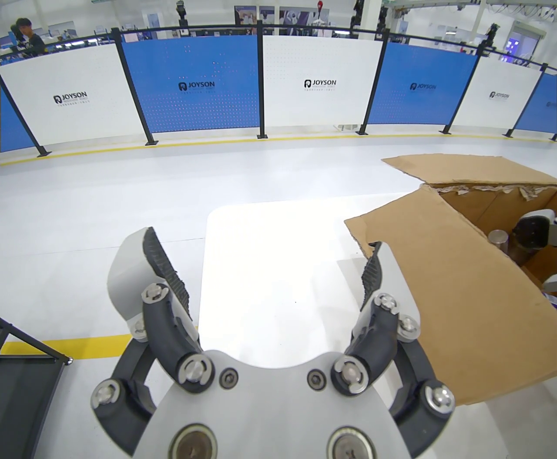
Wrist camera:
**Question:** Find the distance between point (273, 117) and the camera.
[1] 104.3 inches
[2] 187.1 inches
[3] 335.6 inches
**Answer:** 1

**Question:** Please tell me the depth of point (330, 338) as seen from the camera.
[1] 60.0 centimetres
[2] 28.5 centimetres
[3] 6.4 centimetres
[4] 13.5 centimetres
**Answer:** 2

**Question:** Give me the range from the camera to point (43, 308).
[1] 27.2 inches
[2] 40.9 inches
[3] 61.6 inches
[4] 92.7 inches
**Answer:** 2

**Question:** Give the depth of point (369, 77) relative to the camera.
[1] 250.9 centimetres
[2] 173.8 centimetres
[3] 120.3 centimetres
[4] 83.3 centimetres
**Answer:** 1

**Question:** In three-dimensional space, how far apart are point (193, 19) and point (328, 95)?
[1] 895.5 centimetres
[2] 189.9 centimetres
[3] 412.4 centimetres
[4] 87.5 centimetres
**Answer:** 3

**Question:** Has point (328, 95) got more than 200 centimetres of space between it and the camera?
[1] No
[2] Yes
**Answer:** 2

